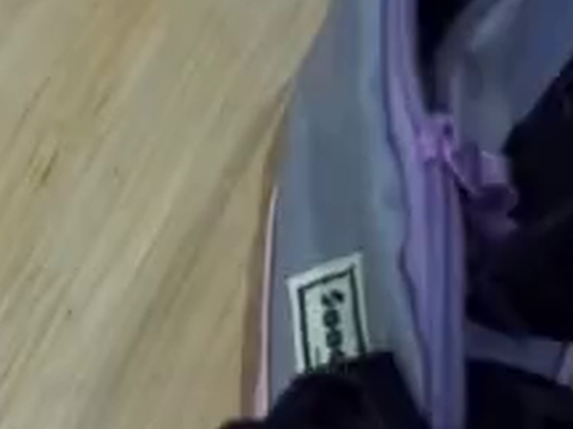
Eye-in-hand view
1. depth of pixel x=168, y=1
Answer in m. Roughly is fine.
0.34 meters
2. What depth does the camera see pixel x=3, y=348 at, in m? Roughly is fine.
0.27 meters
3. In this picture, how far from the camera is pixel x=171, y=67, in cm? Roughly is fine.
33 centimeters
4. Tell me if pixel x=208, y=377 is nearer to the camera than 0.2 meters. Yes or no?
No
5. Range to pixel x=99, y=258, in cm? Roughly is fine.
29 centimeters
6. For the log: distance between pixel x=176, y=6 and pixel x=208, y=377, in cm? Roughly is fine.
14 centimeters
